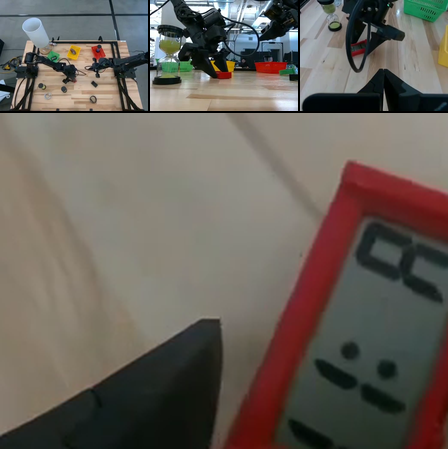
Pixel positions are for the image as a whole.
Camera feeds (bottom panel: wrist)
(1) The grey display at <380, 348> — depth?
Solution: Its depth is about 99 mm.
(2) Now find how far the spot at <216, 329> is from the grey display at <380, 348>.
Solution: Around 30 mm.
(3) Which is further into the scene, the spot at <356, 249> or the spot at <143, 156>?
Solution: Farther: the spot at <143, 156>
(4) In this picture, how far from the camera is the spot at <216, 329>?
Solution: Its depth is about 102 mm.
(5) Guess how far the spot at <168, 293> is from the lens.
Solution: The spot at <168, 293> sits about 122 mm away.
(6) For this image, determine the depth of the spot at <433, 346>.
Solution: Estimated at 97 mm.
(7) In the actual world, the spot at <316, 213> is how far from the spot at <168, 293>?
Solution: Looks like 36 mm.
